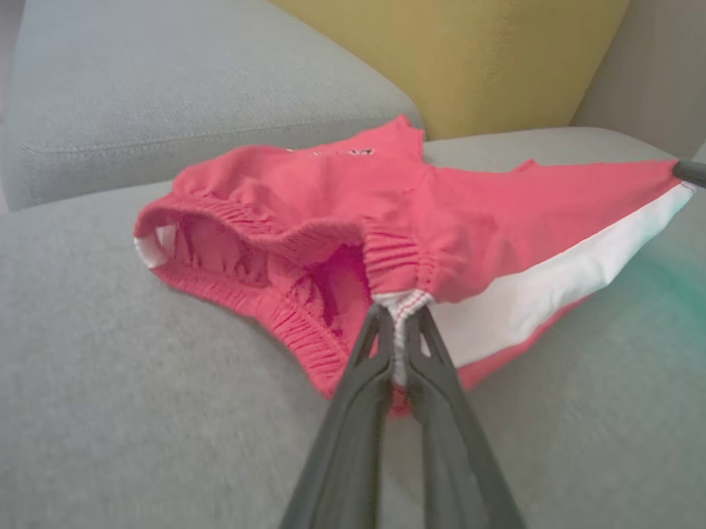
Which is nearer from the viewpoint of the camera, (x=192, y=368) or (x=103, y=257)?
(x=192, y=368)

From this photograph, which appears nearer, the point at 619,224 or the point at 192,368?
the point at 192,368

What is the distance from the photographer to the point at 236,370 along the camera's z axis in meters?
0.176

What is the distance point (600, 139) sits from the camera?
0.515 m

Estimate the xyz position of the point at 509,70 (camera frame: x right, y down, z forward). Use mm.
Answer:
(238, -297, 530)

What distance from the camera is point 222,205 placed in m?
0.196

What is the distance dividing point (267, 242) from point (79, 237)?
0.148m

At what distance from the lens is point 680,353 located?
0.205 metres

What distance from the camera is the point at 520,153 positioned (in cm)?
41.3

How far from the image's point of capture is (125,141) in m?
0.415

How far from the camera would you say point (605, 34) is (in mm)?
561

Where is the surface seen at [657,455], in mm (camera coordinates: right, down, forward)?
(157, 99, 159)

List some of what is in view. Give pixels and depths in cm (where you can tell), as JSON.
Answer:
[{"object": "garment", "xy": [339, 206]}, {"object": "yellow back cushion", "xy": [457, 51], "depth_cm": 55.1}]

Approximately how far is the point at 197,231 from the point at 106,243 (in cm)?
7.4

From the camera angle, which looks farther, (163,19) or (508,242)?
(163,19)

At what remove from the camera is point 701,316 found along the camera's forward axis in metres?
0.231

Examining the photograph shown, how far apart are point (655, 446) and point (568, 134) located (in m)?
0.495

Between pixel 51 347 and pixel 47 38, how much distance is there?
2.046 feet
